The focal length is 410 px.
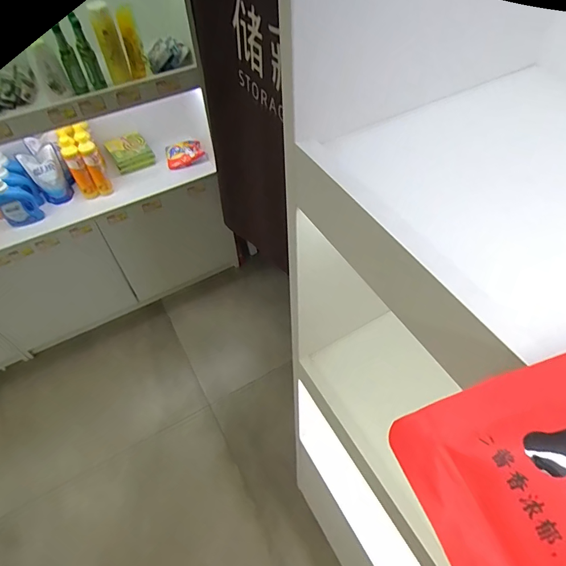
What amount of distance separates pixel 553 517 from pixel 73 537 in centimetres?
170.7

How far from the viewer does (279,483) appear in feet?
4.640

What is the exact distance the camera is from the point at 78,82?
103.4 centimetres

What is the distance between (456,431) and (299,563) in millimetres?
1364

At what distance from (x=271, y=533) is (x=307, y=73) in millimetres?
1438

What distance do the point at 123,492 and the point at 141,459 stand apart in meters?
0.117

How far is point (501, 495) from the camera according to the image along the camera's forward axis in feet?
0.560

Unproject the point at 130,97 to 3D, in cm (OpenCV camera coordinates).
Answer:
(-42.8, -52.2, 115.3)

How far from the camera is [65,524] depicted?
1456mm

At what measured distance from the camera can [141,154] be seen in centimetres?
142.3

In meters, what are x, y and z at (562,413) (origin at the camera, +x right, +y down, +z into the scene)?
(0.126, 0.059, 0.184)

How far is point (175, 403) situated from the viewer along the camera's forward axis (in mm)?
1628

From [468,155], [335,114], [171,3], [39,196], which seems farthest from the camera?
[39,196]

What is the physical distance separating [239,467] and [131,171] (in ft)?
3.669

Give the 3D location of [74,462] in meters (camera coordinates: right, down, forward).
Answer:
(-0.762, 0.656, 1.535)

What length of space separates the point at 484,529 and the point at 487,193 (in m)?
0.347

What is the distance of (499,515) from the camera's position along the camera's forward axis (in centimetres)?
16.9

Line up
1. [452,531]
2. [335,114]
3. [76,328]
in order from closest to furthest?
[452,531] → [335,114] → [76,328]

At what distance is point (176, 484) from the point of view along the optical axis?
150.7cm

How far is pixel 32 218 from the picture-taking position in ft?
4.653

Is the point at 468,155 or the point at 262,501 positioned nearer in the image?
the point at 468,155

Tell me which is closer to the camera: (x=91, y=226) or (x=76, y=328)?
(x=91, y=226)

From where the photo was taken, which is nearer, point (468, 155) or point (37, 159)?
point (468, 155)
